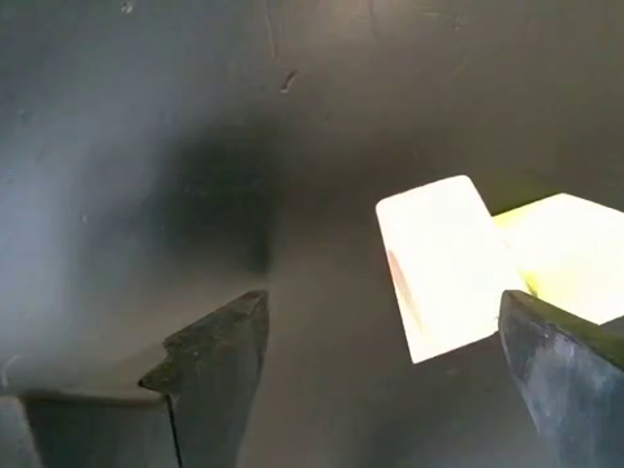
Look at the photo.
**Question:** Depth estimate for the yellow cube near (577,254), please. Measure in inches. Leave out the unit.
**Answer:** 3.9

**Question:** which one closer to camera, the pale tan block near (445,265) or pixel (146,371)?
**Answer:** pixel (146,371)

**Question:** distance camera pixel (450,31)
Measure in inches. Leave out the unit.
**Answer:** 4.0

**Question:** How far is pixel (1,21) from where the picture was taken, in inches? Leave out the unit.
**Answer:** 3.8

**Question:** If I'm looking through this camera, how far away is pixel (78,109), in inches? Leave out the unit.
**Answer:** 4.0

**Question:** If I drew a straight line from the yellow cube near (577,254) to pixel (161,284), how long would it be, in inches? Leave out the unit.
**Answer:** 4.3

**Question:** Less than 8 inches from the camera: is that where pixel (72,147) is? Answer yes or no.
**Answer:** yes

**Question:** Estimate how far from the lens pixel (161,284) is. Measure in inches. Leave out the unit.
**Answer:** 4.6

